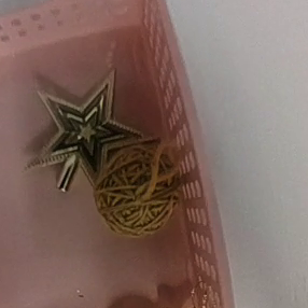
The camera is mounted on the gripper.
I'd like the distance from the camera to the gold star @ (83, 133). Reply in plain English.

The estimated depth of the gold star @ (83, 133) from the camera is 257 millimetres.

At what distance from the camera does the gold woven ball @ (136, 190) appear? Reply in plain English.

The depth of the gold woven ball @ (136, 190) is 203 millimetres.

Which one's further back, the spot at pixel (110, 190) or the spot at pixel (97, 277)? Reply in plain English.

Of the spot at pixel (110, 190) and the spot at pixel (97, 277), the one with the larger depth is the spot at pixel (97, 277).

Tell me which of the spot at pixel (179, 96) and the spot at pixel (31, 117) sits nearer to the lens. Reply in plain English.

Between the spot at pixel (179, 96) and the spot at pixel (31, 117), the one that comes first in depth is the spot at pixel (179, 96).

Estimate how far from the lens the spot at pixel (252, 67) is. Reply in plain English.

From where the picture was taken, the spot at pixel (252, 67) is about 274 millimetres away.

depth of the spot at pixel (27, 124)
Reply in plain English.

The distance between the lens and the spot at pixel (27, 124) is 262 millimetres.

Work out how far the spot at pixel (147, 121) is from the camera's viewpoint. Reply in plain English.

The camera is separated from the spot at pixel (147, 121) by 263 millimetres.

